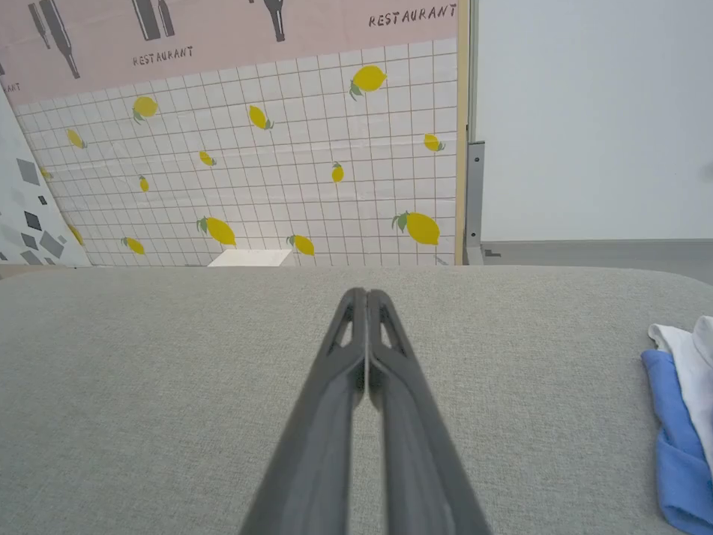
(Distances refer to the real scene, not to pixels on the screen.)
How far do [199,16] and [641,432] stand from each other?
104.9 centimetres

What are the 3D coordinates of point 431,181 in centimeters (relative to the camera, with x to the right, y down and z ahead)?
(18.0, -20.7, 88.8)

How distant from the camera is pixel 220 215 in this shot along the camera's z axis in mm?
1081

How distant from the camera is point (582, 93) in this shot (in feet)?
2.887

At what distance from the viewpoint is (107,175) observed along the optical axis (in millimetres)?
1101

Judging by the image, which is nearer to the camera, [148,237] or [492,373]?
[492,373]

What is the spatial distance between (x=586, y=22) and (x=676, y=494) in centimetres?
97.1

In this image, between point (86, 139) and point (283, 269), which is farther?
point (86, 139)

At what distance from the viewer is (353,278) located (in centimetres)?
45.3

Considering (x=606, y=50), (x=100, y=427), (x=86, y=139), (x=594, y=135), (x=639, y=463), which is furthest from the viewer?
(x=86, y=139)

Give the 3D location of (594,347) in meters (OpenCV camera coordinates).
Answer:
(0.198, 0.067, 0.308)

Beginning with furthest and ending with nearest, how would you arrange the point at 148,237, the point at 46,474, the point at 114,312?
the point at 148,237
the point at 114,312
the point at 46,474

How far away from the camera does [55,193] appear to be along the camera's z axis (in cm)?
118.7

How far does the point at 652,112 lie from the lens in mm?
865

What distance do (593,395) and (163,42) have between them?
3.551 ft

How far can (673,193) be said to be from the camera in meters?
0.941

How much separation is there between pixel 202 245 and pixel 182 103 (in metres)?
0.418

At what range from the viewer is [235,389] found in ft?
1.000

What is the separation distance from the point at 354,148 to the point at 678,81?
0.761 meters

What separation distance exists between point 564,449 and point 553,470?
0.062ft

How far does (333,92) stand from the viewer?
0.843 meters

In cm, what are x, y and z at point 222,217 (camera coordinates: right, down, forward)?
(-39.5, -14.8, 108.2)

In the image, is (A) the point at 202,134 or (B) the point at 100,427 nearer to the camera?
(B) the point at 100,427
